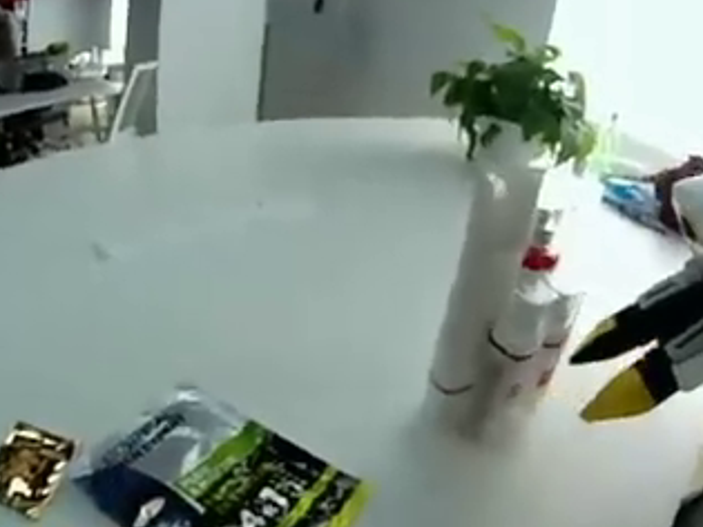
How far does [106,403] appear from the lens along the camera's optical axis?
0.984 feet

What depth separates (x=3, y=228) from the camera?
553 millimetres

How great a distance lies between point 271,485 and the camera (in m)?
0.258

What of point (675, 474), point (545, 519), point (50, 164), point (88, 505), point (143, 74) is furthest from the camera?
point (143, 74)

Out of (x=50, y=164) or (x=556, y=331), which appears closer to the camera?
(x=556, y=331)

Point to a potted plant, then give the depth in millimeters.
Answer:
(518, 94), 947 millimeters

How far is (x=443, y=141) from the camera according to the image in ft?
4.373

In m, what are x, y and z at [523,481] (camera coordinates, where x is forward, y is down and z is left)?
(0.283, 0.145, -0.119)

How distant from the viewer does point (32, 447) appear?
0.249m

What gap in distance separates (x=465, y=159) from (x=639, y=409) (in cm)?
98.3

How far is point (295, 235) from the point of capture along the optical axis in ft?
1.939

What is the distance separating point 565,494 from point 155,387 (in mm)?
309

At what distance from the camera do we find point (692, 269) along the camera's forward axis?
0.900ft

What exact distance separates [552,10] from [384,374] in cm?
260.3

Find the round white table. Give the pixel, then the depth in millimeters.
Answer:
(193, 246), 535 millimeters

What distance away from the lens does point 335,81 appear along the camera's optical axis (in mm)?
3366

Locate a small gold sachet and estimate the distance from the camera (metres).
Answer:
[25, 467], 0.234 metres

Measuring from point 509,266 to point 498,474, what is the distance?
0.141m

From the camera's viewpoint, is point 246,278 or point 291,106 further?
point 291,106

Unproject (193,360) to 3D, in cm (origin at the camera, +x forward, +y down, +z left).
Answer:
(35.6, 7.4, 12.7)
